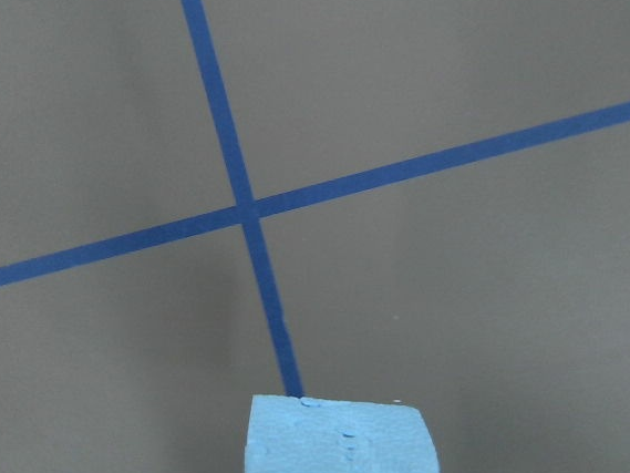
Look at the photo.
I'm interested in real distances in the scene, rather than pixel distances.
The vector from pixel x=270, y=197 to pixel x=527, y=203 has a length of 5.5 inches.
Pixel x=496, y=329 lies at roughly 11.4 inches from the camera.
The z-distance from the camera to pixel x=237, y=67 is 10.4 inches.
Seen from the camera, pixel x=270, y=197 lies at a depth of 10.8 inches.
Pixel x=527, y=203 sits 11.0 inches from the camera.
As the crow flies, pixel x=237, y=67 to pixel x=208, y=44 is 0.7 inches.
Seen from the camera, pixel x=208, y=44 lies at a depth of 10.3 inches.
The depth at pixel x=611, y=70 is 10.8 inches.
